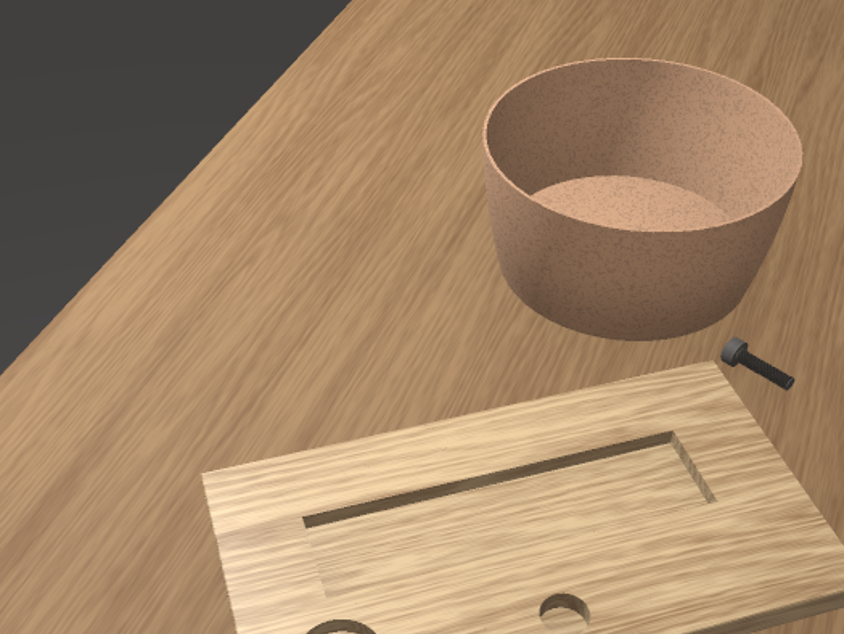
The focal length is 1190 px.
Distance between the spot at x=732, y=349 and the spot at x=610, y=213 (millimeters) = 105
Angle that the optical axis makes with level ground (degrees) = 41
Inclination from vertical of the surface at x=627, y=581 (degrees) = 90
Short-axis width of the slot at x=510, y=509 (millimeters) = 36
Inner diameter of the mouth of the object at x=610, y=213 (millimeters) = 128
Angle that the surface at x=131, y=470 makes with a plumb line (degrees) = 90
